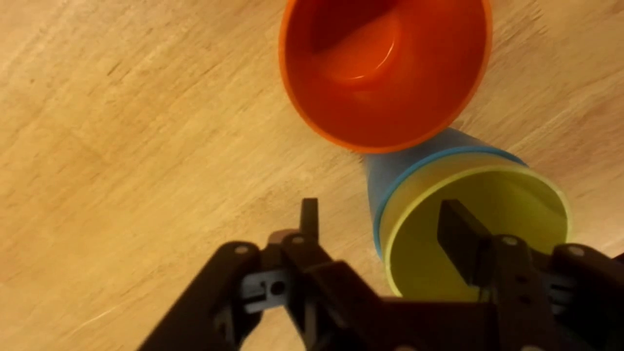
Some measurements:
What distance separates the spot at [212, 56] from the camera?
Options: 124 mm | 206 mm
206 mm

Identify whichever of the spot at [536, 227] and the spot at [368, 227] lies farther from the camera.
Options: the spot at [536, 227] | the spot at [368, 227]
the spot at [368, 227]

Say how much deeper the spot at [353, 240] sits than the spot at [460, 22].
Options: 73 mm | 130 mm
130 mm

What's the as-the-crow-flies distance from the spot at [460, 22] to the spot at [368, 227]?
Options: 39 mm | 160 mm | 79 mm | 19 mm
160 mm

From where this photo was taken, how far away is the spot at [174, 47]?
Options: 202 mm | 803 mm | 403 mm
202 mm

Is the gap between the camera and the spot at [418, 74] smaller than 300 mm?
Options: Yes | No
Yes

